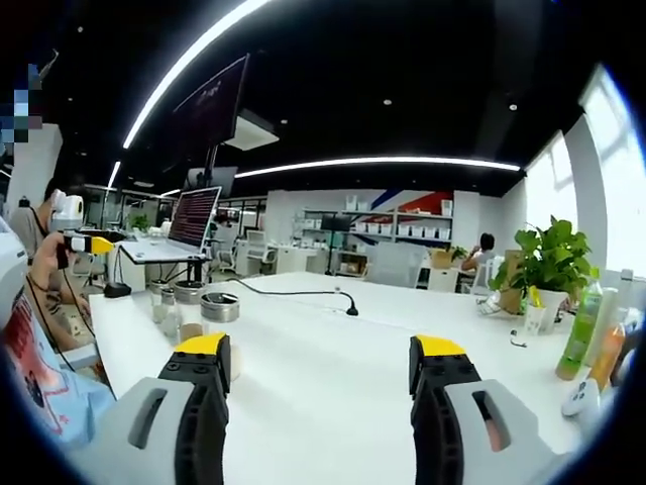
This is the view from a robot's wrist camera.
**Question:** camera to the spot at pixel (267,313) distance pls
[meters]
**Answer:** ~0.539 m

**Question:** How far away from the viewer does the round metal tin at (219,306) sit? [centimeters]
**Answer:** ~22.5 cm

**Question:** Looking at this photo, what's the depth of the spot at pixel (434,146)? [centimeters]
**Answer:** ~306.5 cm

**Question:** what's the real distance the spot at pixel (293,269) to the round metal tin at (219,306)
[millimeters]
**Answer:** ~3561 mm

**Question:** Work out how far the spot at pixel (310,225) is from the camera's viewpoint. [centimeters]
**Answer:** ~548.4 cm

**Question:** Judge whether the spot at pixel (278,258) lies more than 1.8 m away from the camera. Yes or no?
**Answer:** Yes

